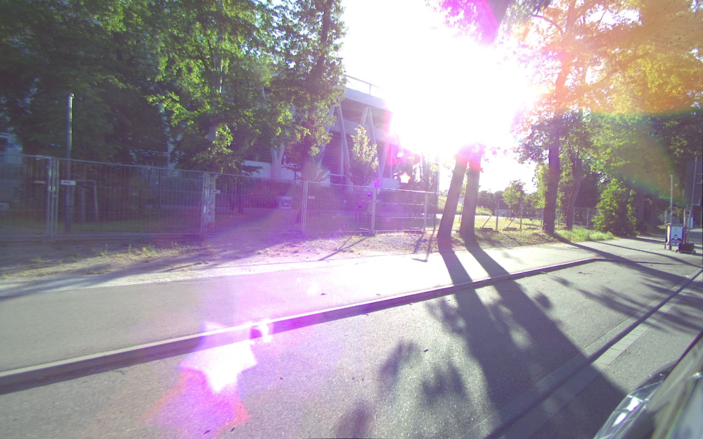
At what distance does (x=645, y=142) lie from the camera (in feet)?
84.2

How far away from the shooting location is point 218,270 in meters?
6.64

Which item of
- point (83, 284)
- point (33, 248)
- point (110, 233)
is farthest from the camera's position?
point (110, 233)

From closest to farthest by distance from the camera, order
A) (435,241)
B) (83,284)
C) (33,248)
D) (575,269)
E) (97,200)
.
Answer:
(83,284) < (33,248) < (575,269) < (435,241) < (97,200)

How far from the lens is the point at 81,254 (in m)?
7.45

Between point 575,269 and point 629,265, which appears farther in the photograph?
point 629,265

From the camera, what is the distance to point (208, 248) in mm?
8825

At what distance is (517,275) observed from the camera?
824 centimetres

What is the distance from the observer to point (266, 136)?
51.5 feet

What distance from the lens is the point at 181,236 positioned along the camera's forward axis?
36.9 ft

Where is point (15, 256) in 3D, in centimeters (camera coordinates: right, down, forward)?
(-628, 74, 689)

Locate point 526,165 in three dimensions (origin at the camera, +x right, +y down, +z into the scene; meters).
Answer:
(11.22, -2.98, 22.66)

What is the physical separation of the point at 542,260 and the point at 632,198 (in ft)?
79.0

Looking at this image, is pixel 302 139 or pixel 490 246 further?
pixel 302 139

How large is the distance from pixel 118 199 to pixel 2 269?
51.1ft

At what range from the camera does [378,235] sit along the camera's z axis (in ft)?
48.2

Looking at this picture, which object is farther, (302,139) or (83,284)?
(302,139)

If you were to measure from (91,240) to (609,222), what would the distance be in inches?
1277

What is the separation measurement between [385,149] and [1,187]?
59932 millimetres

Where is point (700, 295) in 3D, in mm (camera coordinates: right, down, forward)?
(7079, 1553, 7274)

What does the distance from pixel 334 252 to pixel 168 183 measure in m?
41.5

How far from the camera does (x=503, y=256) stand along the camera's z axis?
1063 centimetres

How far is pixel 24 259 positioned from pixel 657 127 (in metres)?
37.9
